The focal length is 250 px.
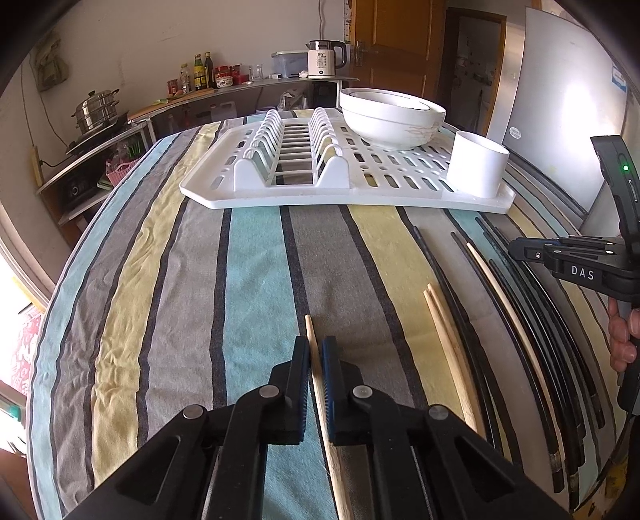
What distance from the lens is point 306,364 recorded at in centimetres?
9.9

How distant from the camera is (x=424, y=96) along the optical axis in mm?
1334

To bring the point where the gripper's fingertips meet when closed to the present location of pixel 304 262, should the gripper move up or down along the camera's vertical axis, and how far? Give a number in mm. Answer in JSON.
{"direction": "up", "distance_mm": 47}

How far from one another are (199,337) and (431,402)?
0.136 meters

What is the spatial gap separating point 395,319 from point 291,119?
406 mm

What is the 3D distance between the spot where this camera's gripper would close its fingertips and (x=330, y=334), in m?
0.010

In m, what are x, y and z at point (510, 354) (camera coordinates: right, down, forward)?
(0.130, 0.050, 0.122)

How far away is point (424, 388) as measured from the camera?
11.5 centimetres

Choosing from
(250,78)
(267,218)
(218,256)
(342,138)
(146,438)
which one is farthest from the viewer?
(250,78)

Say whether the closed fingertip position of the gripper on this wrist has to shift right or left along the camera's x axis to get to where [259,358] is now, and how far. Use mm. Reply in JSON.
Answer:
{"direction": "left", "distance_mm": 31}

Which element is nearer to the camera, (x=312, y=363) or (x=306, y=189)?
(x=312, y=363)

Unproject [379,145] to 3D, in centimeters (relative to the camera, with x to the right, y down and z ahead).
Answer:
(8.7, -19.0, 30.3)

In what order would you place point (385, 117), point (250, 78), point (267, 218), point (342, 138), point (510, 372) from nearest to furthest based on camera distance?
point (510, 372)
point (267, 218)
point (385, 117)
point (342, 138)
point (250, 78)

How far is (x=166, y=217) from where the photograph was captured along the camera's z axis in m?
0.210

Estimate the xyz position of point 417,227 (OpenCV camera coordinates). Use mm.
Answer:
(87, -46, 198)

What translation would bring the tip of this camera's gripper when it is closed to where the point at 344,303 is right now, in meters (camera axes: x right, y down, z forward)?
(0.017, -0.021, 0.019)

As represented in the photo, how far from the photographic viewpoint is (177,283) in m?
0.158

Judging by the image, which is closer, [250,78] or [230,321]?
[230,321]

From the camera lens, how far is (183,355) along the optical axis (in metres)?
0.124

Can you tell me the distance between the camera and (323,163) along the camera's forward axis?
0.775 ft

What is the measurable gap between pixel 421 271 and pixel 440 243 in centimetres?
4.1

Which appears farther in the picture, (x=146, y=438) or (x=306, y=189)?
(x=306, y=189)

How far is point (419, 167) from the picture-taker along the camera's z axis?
0.268 metres

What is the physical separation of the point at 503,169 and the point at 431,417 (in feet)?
0.890

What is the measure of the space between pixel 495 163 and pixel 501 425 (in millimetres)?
241

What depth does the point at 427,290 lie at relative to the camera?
15.4cm

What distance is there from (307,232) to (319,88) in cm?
164.1
